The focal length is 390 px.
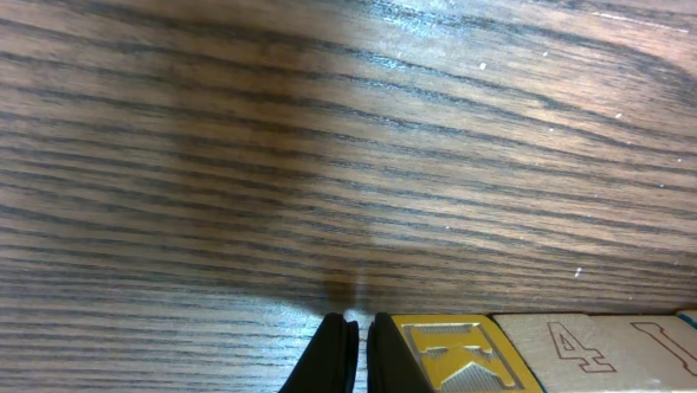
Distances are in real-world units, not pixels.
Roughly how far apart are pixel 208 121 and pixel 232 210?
2.1 centimetres

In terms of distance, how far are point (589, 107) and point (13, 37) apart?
12.2 cm

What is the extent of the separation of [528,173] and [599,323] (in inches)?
2.00

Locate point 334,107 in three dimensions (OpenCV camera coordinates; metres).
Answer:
(-0.003, -0.019, 0.084)

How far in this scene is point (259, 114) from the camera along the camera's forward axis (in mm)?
83

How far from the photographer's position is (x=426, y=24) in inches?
3.15

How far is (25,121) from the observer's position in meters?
0.078

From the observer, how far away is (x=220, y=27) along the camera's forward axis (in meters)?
0.076

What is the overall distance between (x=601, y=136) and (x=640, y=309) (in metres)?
0.059

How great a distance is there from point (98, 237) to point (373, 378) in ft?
0.227

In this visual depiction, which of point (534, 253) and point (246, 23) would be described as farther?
point (534, 253)

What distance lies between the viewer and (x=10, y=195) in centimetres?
8.2

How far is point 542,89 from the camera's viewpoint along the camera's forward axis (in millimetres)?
87

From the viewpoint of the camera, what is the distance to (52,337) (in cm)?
9.5

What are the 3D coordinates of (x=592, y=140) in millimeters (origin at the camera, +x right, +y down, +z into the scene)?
(60, -14, 93)

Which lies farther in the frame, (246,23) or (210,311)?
(210,311)

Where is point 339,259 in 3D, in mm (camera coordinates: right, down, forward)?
(-2, 16, 97)

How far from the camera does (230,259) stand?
3.67 inches

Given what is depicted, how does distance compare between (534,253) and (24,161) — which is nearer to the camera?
(24,161)

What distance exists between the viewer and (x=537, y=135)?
3.59 inches

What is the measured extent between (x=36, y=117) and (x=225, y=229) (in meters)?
0.044
